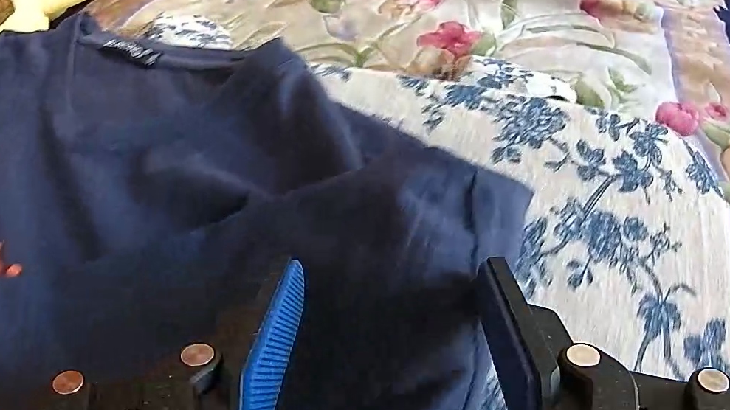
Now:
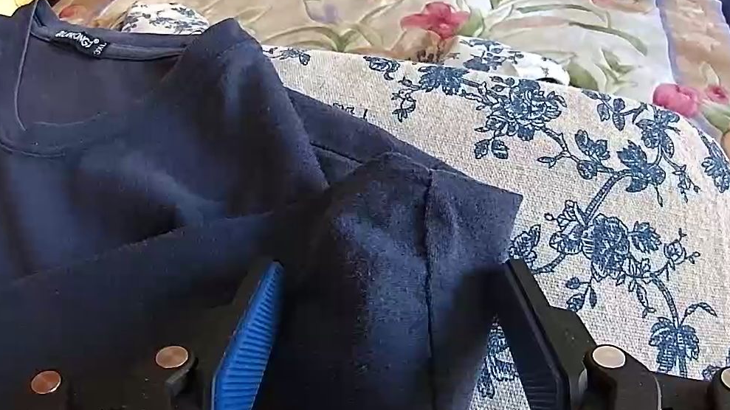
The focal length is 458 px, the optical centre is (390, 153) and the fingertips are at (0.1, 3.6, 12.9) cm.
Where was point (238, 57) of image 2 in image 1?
[290, 72]
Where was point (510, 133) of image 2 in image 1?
[522, 142]
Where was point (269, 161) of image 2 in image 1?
[321, 160]
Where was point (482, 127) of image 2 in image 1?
[498, 137]
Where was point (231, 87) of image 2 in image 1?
[284, 98]
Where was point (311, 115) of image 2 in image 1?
[356, 124]
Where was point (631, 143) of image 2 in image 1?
[624, 151]
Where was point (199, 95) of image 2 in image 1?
[255, 104]
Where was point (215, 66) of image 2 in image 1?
[270, 79]
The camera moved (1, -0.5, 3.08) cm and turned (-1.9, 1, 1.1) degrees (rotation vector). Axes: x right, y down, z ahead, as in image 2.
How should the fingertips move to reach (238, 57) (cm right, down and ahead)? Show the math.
Same point in image 1: (290, 72)
Lens distortion: too large to triangulate
Estimated depth: about 17.4 cm
Right of the camera: about -6.1 cm
Down from the camera: about -3.9 cm
From the fingertips = (right, down, depth) - fingertips = (-6.1, -3.9, 17.4) - (0.1, 3.6, 12.9) = (-6.2, -7.5, 4.5) cm
Is that point where the fingertips would close? no
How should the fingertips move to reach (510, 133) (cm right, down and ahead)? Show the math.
Same point in image 1: (522, 142)
Lens distortion: small
With the camera's turn undone = (522, 142) rotated by (1.9, -1, -1.1) degrees = (513, 124)
Shift in y = 124 - 133 = -9 px, too small to triangulate
Estimated depth: about 16.1 cm
Right of the camera = (x - centre x) * depth / focal length = (510 - 390) * 16.1 / 458 = 4.2 cm
Down from the camera = (y - centre y) * depth / focal length = (133 - 153) * 16.1 / 458 = -0.7 cm
From the fingertips = (right, down, depth) - fingertips = (4.2, -0.7, 16.1) - (0.1, 3.6, 12.9) = (4.1, -4.3, 3.2) cm
Is that point where the fingertips would close? no
